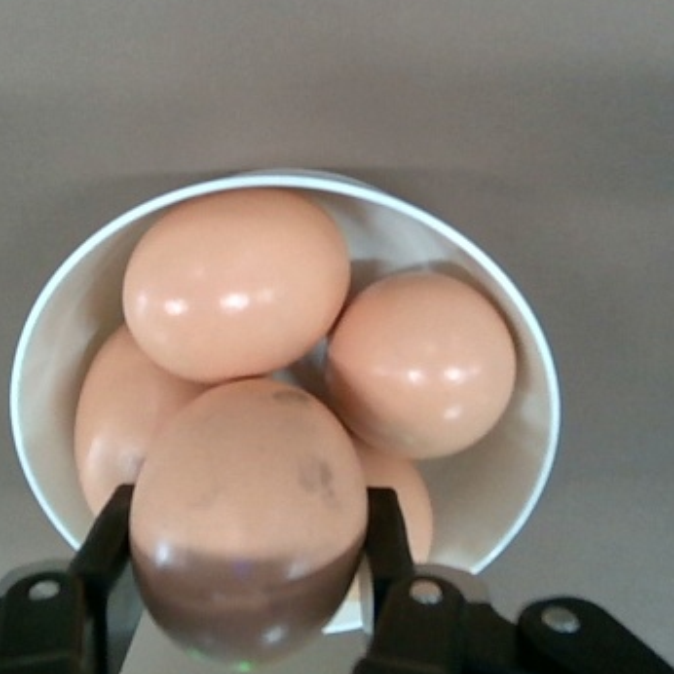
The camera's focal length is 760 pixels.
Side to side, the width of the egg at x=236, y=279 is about 4.7 cm.
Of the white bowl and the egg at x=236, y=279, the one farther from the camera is the white bowl.
